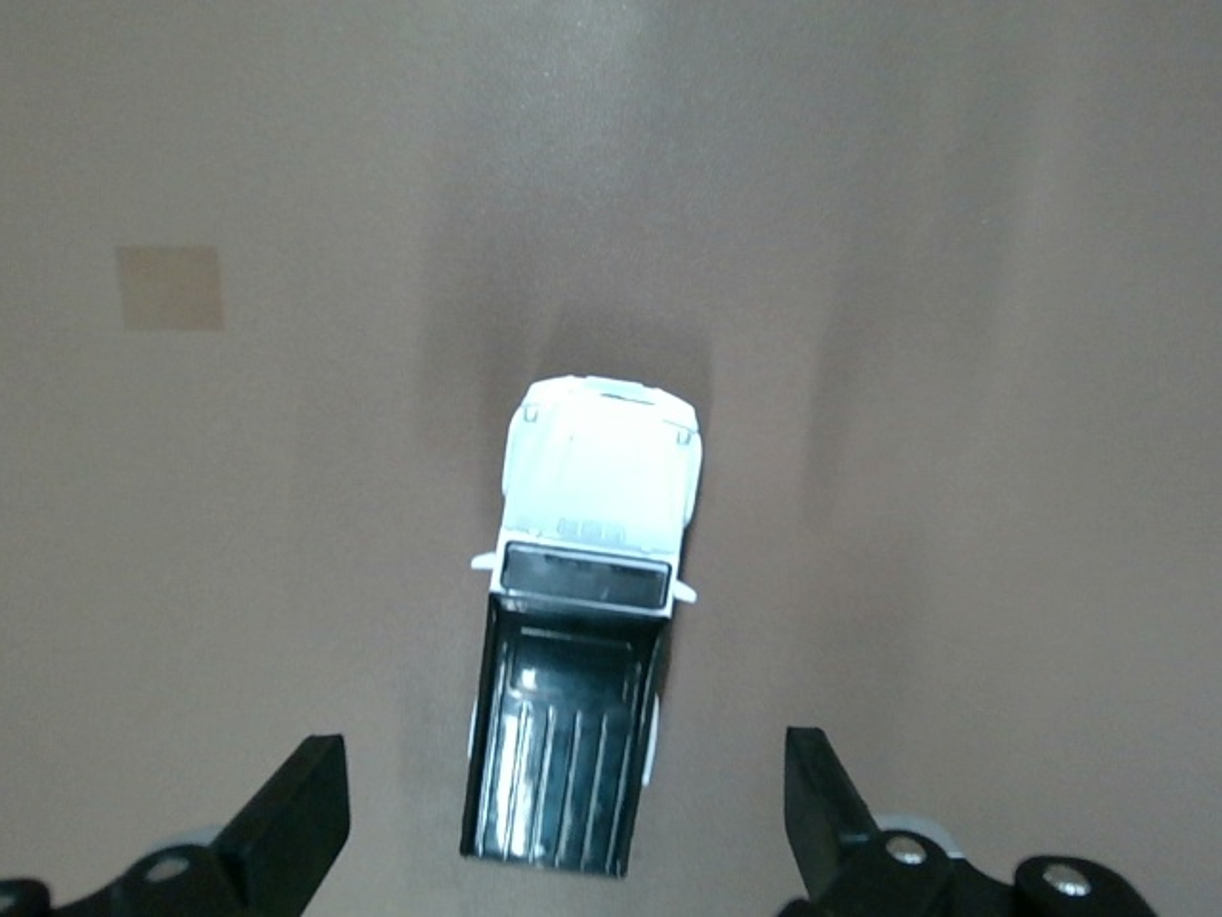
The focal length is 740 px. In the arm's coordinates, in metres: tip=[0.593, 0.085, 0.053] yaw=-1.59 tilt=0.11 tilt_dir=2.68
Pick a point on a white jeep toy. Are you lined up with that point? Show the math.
White jeep toy: at (592, 631)
Where the gripper would land: (577, 712)
Offset right in the picture ≈ 0.005 m
Offset up in the picture ≈ 0.019 m
Picture right, in the arm's axes = (cos(yaw), sin(yaw)) = (cos(-1.59), sin(-1.59)) = (-0.019, -1.000)
Picture up, in the arm's axes = (-sin(yaw), cos(yaw)) = (1.000, -0.019)
Move = offset right × picture right + offset up × picture up = 0.005 × (-0.019, -1.000) + 0.019 × (1.000, -0.019) = (0.019, -0.005) m
Goal = tip + move = (0.593, 0.085) + (0.019, -0.005) = (0.612, 0.080) m
Distance to move = √(0.019² + (-0.005)²) = 0.01965 m
Lined up (within 0.02 m)? 0.01965 < 0.02, so yes
